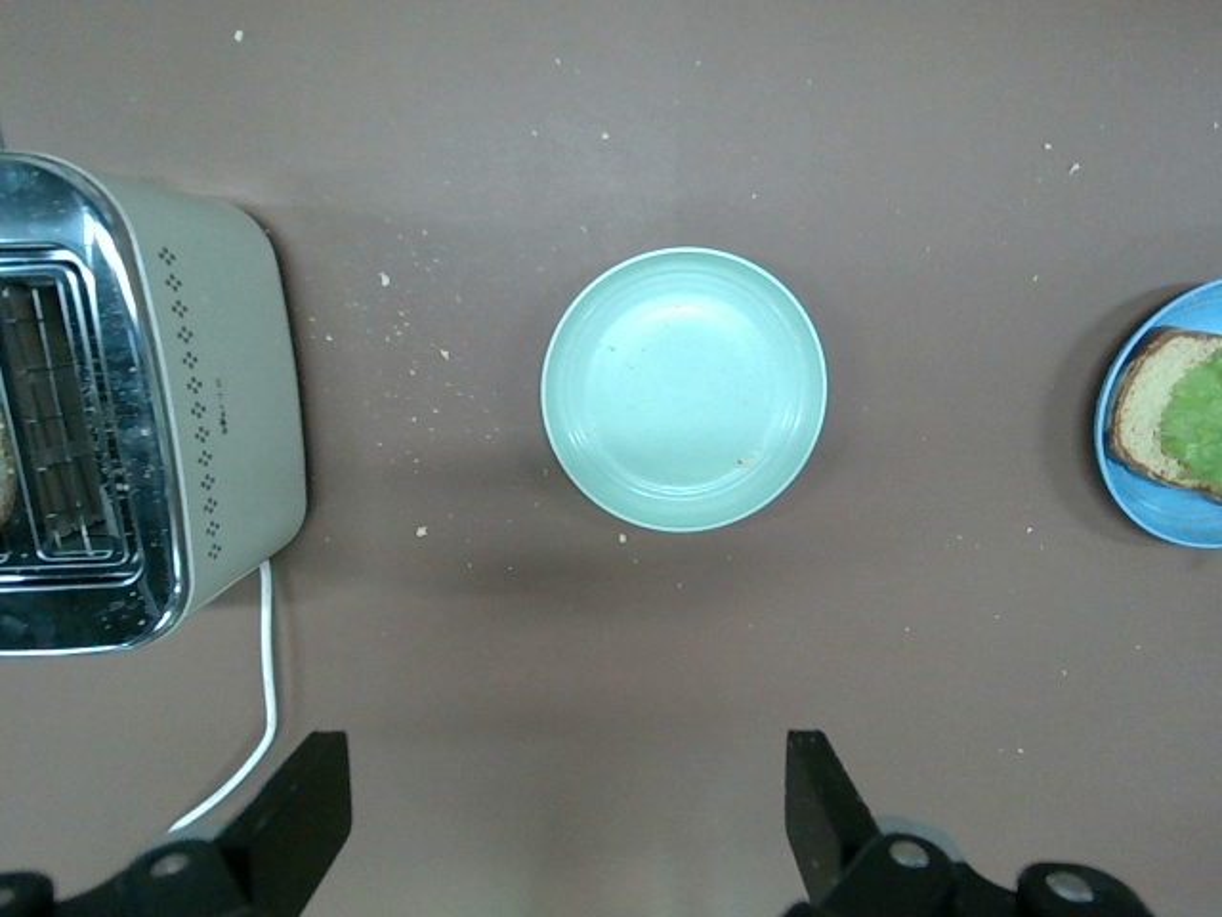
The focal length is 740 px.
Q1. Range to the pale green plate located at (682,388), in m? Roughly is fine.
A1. 0.53 m

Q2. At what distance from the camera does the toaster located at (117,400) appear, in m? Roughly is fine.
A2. 0.35 m

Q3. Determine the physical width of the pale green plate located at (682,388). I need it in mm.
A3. 199 mm

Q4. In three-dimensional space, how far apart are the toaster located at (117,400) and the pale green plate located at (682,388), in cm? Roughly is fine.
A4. 34 cm

